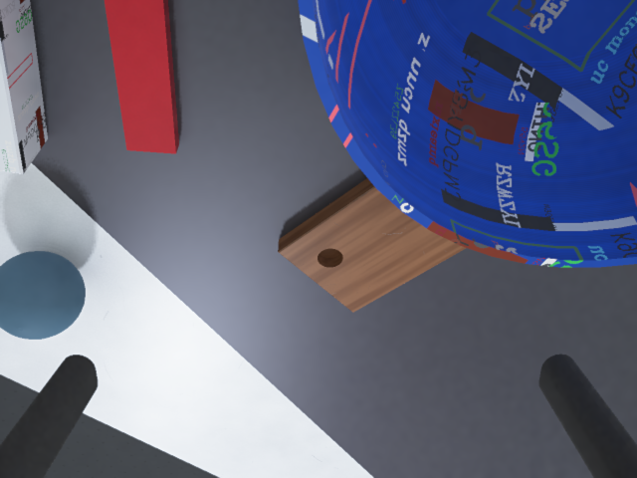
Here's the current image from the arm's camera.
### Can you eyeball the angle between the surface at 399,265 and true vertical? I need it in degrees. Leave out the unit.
90

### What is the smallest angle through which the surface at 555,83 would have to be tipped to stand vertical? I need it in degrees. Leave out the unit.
48

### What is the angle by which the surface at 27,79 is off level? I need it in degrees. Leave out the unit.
90

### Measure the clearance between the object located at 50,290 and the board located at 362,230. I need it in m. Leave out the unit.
0.090

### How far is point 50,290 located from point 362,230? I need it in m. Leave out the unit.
0.136

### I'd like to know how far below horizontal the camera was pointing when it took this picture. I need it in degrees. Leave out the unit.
49

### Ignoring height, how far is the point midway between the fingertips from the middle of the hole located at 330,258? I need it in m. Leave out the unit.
0.057

